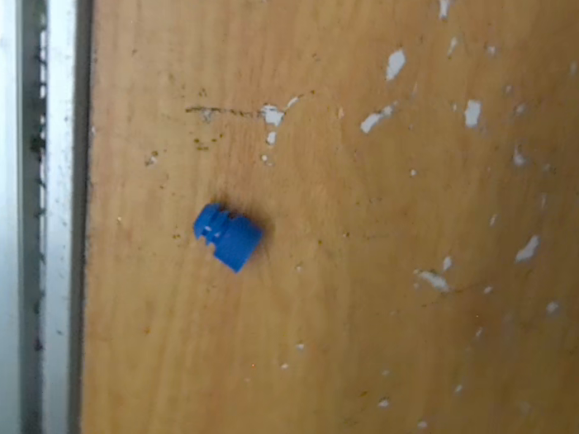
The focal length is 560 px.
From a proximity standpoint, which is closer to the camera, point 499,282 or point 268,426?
point 499,282

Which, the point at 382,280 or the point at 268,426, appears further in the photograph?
the point at 268,426

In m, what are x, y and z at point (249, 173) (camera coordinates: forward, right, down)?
(0.186, -0.013, -0.014)

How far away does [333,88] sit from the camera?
176 mm

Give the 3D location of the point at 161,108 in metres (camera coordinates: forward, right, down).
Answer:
(0.179, -0.042, -0.034)

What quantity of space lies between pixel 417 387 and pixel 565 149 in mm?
94

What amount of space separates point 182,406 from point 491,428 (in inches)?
4.55

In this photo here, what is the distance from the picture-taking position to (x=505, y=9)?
0.168m

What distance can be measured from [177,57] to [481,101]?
9.8 cm

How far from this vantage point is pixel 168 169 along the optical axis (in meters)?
0.186

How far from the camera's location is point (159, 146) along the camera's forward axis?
184 mm

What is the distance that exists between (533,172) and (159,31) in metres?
0.129

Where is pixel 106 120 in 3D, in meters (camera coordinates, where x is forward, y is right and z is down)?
(0.181, -0.061, -0.031)

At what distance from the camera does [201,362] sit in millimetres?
210

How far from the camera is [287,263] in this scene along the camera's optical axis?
19.6 cm

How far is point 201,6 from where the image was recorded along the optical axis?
0.169 m

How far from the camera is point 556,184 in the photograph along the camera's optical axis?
0.609 feet

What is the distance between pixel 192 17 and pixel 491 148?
104mm

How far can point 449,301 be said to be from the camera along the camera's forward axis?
0.200 metres

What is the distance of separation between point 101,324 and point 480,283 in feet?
0.448
